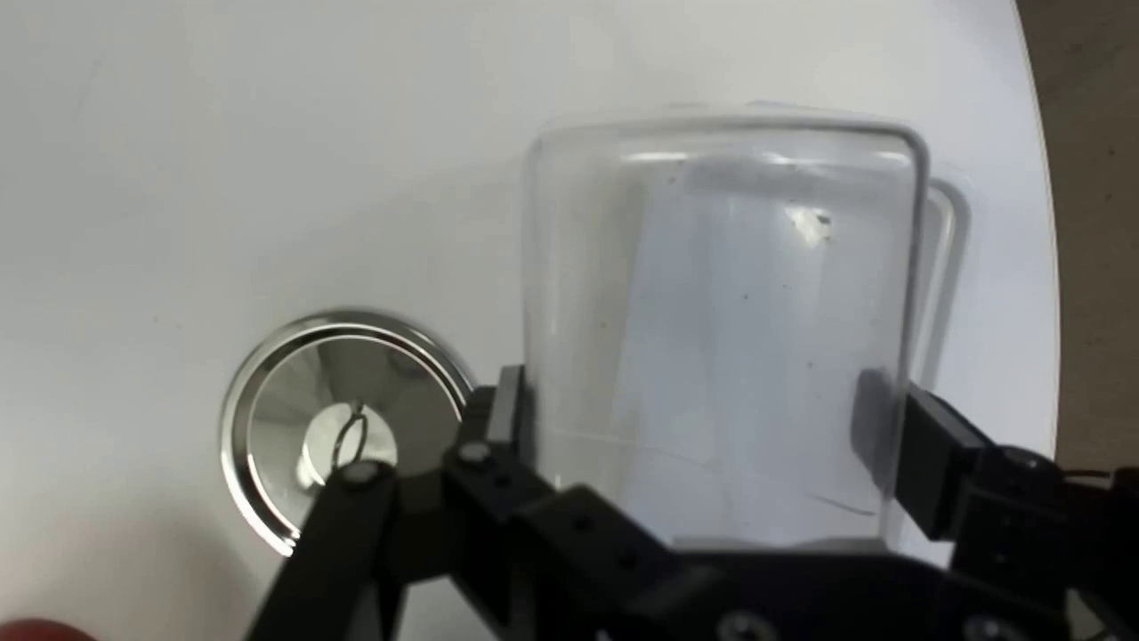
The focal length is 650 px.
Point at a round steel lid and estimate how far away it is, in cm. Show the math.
Position in the image: (350, 388)
Opposite edges: (225, 476), (441, 347)
Span in the image = sqrt((441 - 225)^2 + (476 - 347)^2) = 252 px
True span ≈ 9.7 cm
Depth = focal length * true span / span in the image = 650 * 9.7 / 252 = 25.0 cm
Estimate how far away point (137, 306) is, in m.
0.241
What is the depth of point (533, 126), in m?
0.223
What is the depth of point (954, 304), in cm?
21.8
